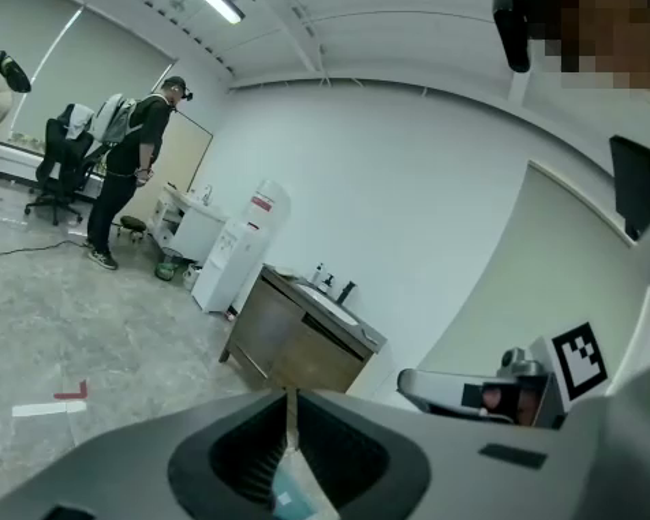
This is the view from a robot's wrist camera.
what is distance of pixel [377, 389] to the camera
Pixel [377, 389] sits about 1.261 metres away.
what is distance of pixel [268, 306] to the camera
Pixel [268, 306] sits about 1.162 metres away.
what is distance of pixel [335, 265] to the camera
Pixel [335, 265] sits about 1.611 metres away.
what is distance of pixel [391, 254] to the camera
Pixel [391, 254] sits about 1.464 metres away.
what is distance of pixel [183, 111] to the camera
Pixel [183, 111] sits about 2.529 metres away.
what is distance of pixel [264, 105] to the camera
Pixel [264, 105] sits about 2.608 metres away.
